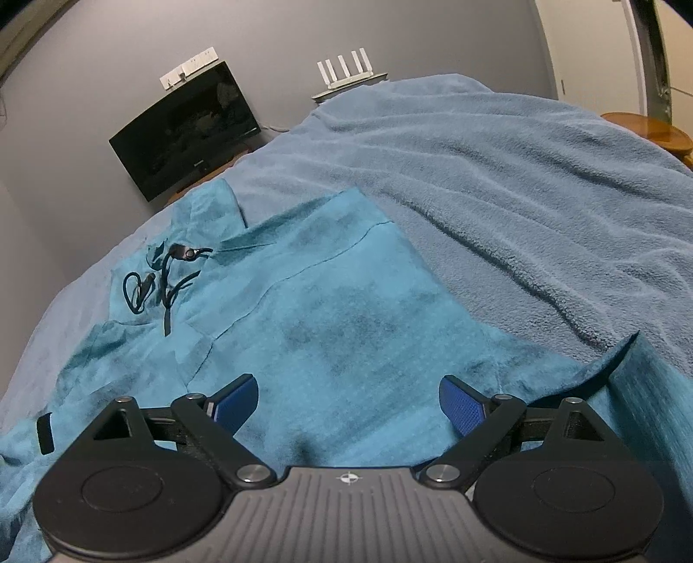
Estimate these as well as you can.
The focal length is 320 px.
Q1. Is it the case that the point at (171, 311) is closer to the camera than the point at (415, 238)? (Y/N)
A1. N

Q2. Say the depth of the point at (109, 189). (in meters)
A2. Approx. 1.55 metres

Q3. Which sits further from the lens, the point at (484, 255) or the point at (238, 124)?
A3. The point at (238, 124)

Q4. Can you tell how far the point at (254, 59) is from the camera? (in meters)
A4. Approx. 1.31 metres

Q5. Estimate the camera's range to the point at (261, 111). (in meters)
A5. Approx. 1.49 metres

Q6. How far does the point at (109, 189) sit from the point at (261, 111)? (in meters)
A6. Approx. 1.11 metres

